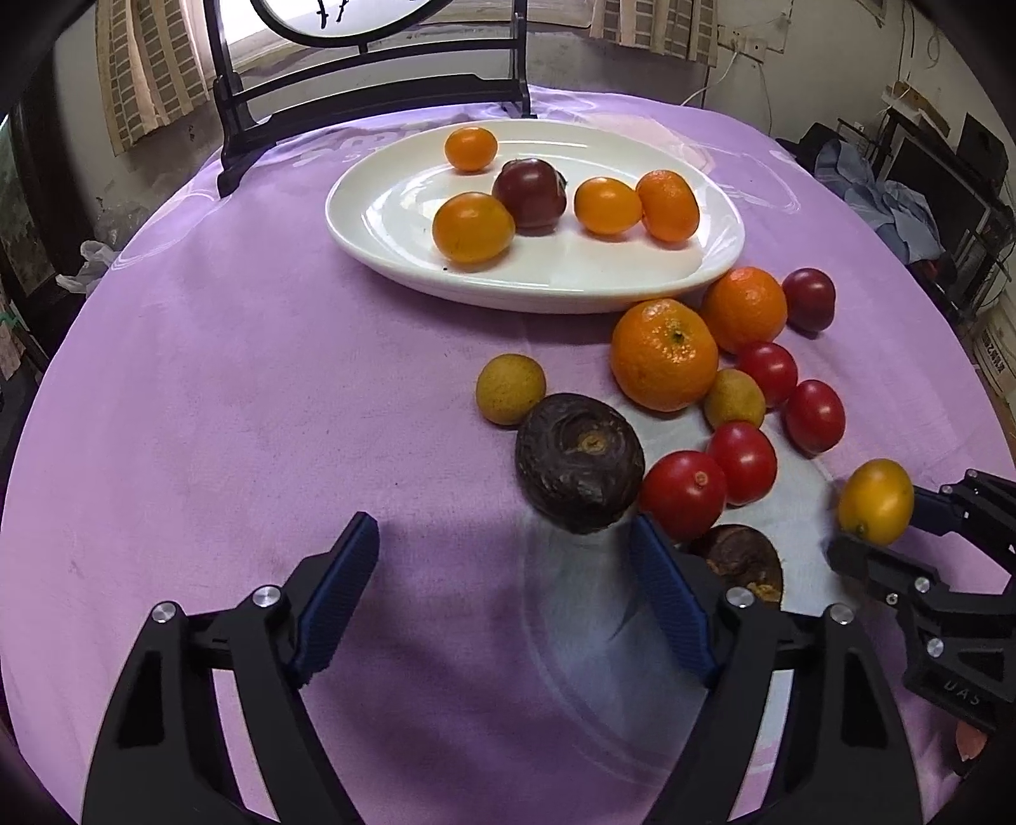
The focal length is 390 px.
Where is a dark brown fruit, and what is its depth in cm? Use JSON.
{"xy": [580, 462], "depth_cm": 11.7}
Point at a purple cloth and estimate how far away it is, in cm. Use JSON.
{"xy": [245, 388], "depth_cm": 15.5}
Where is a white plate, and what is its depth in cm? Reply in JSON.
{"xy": [379, 210], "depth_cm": 21.7}
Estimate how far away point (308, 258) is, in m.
0.20
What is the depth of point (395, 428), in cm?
14.6
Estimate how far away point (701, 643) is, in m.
0.06
